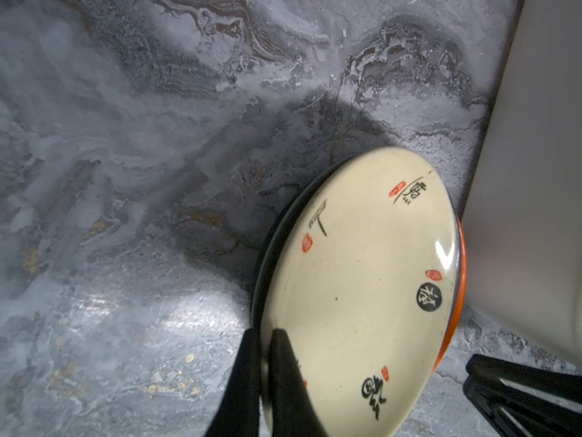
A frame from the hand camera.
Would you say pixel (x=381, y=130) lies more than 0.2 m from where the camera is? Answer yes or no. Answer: no
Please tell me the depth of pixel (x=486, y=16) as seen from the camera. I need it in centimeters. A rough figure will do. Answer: 20 cm
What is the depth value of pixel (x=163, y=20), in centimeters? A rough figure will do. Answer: 11 cm
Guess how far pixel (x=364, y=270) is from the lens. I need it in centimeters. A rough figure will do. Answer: 14 cm
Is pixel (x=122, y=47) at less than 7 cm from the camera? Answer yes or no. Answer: no
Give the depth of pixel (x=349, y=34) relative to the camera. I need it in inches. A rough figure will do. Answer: 6 in
